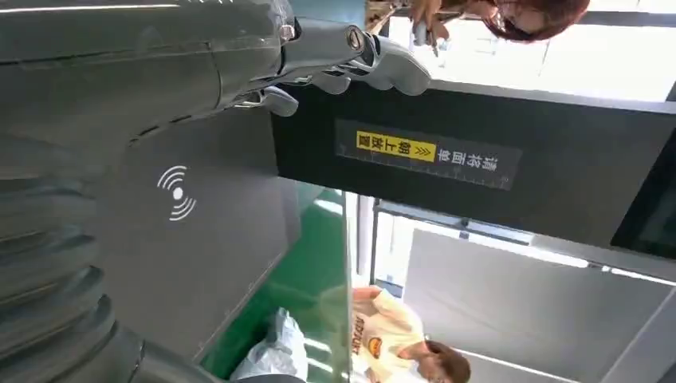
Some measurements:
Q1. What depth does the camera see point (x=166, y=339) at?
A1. 12.6in from the camera.

